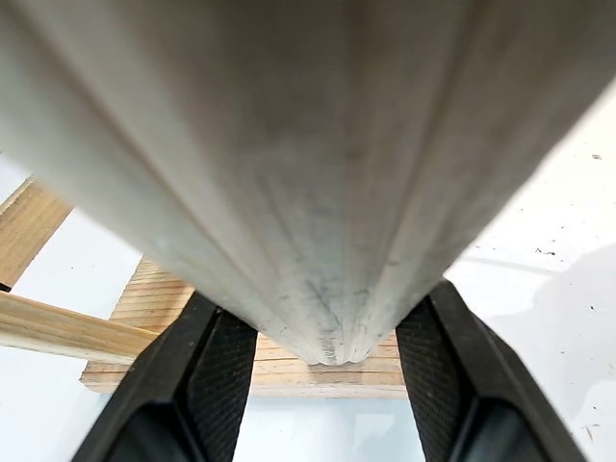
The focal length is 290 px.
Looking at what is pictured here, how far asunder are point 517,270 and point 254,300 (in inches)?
8.51

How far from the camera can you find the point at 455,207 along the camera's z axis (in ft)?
0.151

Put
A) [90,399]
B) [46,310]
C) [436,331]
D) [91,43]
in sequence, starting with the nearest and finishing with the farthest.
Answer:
1. [91,43]
2. [436,331]
3. [46,310]
4. [90,399]

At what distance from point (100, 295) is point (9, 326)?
163mm

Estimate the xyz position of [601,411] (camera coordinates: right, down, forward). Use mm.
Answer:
(157, 90, 157)

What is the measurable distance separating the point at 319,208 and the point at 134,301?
0.697 feet

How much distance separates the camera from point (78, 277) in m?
0.269

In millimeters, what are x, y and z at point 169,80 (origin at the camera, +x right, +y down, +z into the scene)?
(-16, -19, 33)

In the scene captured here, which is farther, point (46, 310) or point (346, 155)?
point (46, 310)

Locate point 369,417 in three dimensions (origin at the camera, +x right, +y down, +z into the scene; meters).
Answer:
(0.030, 0.095, 0.165)

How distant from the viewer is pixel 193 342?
6.1 cm

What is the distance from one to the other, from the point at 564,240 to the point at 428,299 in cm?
22.1

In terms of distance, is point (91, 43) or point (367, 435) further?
point (367, 435)

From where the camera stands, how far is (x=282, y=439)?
0.166 meters

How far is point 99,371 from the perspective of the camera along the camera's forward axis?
18.6cm

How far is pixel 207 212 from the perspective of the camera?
0.046 meters

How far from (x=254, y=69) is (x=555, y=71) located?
0.034 meters

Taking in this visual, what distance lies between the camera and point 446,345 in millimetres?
60

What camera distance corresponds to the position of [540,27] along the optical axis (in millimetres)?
29

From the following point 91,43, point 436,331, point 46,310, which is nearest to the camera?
point 91,43

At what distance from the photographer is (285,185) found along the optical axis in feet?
0.136

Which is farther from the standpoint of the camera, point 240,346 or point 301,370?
point 301,370
